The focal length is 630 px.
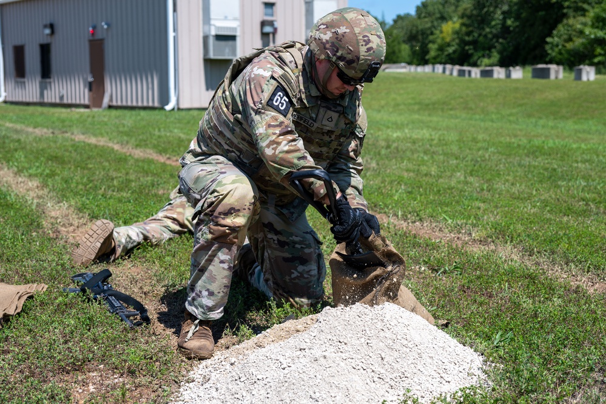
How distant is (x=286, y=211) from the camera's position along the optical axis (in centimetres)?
402

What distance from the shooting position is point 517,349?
325 cm

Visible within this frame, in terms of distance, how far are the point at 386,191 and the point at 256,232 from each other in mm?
3458

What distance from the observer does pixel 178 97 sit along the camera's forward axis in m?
18.4

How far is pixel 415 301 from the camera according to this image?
3627mm

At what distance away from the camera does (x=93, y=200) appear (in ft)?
21.5

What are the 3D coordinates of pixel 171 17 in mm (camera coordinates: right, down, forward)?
(-3646, -5091, 17500)

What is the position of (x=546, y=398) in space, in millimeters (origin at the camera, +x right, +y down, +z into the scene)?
(1077, 868, 2791)

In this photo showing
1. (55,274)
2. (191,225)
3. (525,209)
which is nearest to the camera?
(55,274)

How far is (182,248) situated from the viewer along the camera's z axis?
5.11 metres

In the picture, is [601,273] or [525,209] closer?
[601,273]

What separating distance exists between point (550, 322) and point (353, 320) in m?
1.27

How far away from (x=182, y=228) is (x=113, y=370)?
2.32 m

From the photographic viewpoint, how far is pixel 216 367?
10.3 feet

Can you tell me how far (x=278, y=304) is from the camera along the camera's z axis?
4.06m

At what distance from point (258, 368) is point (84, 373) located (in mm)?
897

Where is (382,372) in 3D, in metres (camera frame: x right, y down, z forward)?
(0.36, 0.77, 2.88)

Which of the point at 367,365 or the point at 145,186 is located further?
the point at 145,186

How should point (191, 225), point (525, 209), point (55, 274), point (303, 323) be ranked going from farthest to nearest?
point (525, 209) → point (191, 225) → point (55, 274) → point (303, 323)

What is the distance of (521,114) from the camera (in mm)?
20328

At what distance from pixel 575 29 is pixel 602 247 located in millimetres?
49047

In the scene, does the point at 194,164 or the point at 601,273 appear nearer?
the point at 194,164

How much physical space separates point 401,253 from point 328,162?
4.69 ft
